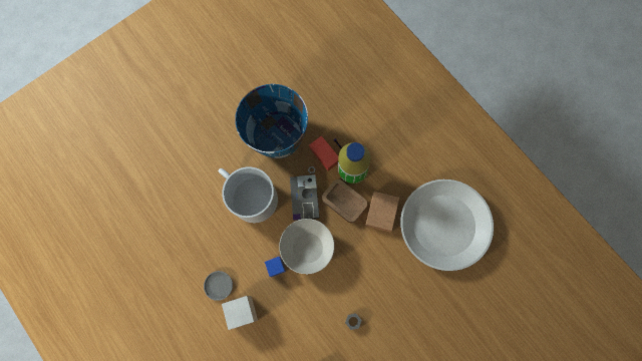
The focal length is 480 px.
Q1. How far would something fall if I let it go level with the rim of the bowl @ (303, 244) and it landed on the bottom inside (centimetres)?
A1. 3.7

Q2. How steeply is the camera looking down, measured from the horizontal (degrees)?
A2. 77

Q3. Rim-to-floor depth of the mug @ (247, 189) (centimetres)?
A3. 7.2

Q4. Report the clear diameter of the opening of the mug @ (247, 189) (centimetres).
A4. 8.5

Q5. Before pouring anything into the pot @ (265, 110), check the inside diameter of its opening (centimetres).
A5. 12.6

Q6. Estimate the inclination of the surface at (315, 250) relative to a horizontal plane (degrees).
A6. 0

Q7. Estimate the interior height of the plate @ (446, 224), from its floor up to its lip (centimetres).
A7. 2.0

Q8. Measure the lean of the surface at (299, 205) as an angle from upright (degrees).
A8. 90

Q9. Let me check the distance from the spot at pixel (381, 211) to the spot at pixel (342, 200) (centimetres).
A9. 7.7

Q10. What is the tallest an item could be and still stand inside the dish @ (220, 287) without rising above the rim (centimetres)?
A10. 0.6

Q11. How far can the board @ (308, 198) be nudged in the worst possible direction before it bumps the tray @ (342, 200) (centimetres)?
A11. 0.9

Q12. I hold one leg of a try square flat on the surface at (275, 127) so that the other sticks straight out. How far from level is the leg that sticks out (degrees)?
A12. 90

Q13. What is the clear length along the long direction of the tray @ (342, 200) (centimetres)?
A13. 6.4

